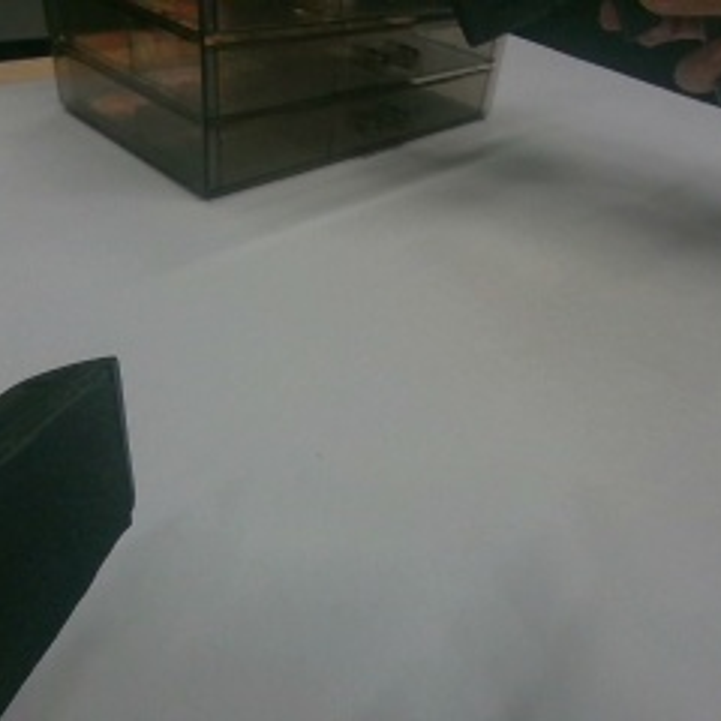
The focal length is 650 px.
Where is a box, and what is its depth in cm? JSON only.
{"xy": [277, 91], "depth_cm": 30.5}
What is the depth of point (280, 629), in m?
0.155
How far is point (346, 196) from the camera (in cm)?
32.9
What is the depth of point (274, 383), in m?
0.219
